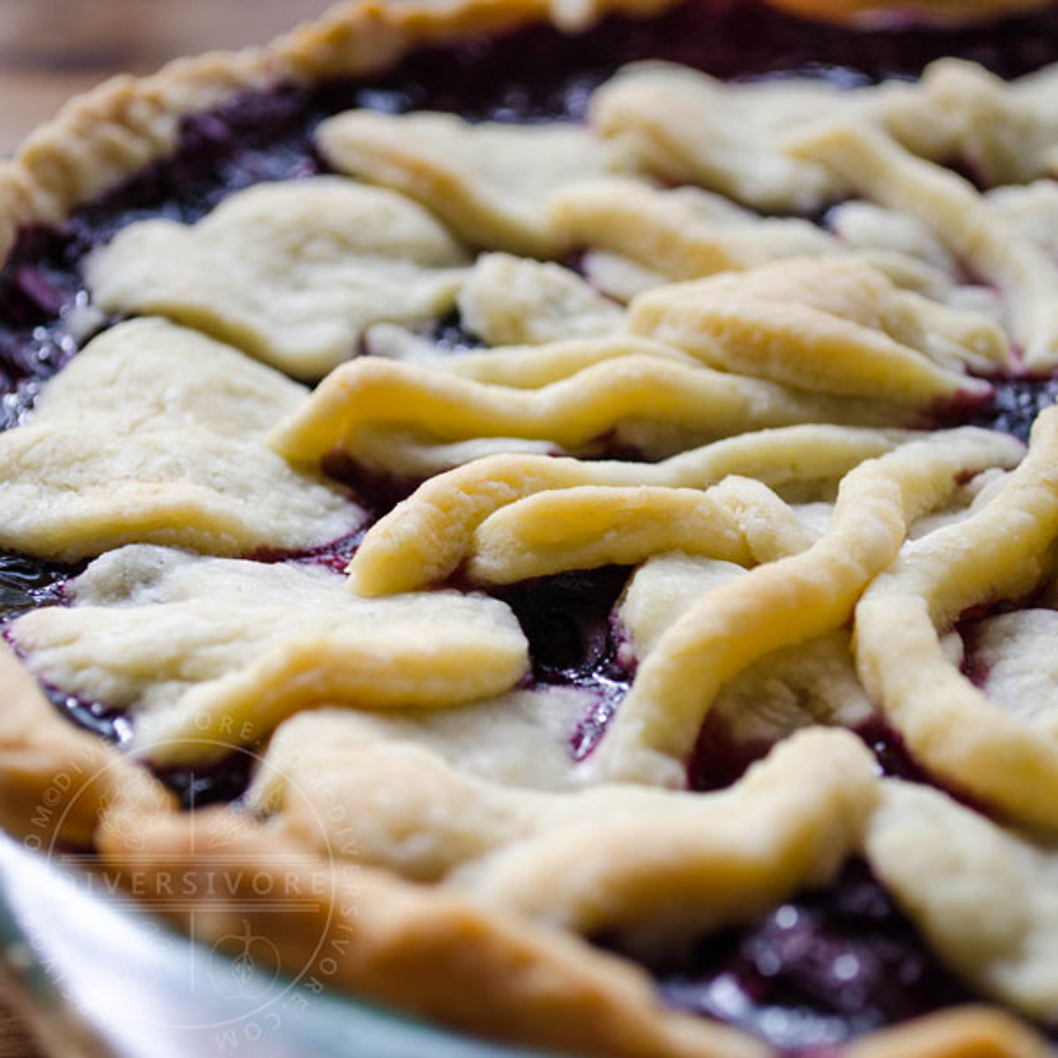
Estimate how far from the lens the pale baked dough near column 561, row 409 is.
a. 43.8 cm
b. 27.7 cm
c. 17.5 cm
d. 11.0 cm
b. 27.7 cm
Find the real distance, not the image one, between the lattice crust near column 514, row 480 and the pale baked dough near column 561, row 409.
a. 0.2 cm
b. 1.0 cm
c. 2.1 cm
d. 0.4 cm
c. 2.1 cm
distance camera the lattice crust near column 514, row 480
a. 17.5 cm
b. 25.9 cm
c. 38.4 cm
d. 11.8 cm
b. 25.9 cm
